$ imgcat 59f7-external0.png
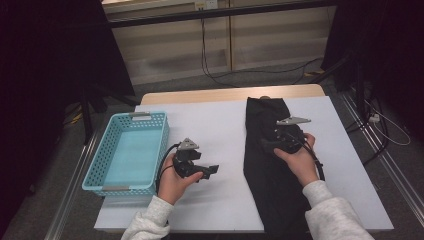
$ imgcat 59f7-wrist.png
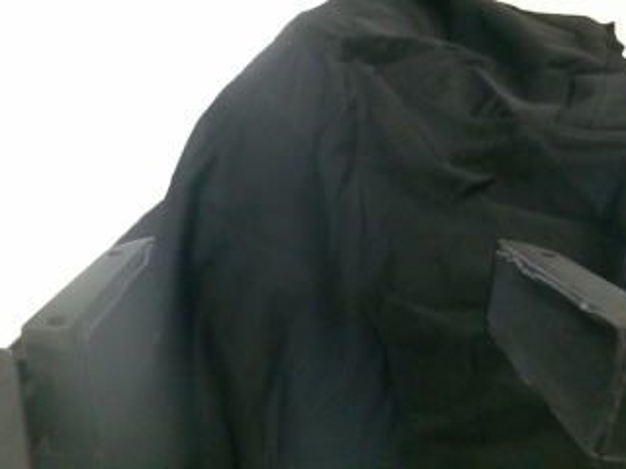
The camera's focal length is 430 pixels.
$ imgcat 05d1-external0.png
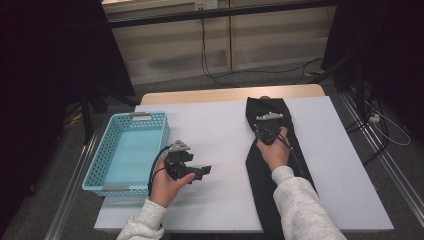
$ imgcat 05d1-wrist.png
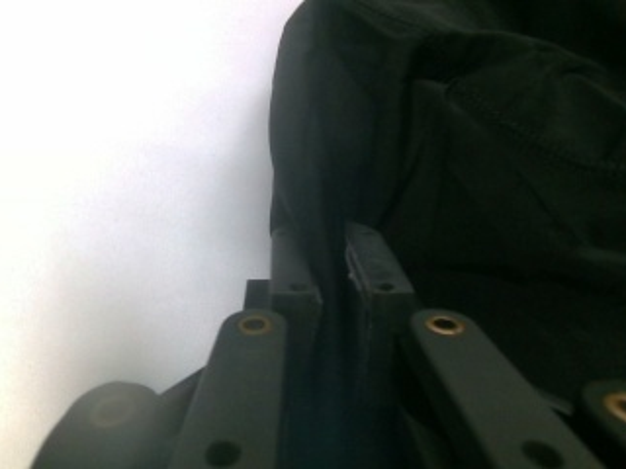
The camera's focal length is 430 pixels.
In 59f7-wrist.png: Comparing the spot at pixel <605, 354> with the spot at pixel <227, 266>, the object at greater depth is the spot at pixel <227, 266>.
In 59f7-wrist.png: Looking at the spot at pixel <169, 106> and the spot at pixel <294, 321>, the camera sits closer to the spot at pixel <294, 321>.
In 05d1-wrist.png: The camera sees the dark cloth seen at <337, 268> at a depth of 3.6 inches.
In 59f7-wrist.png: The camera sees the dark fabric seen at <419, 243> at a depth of 6.7 inches.
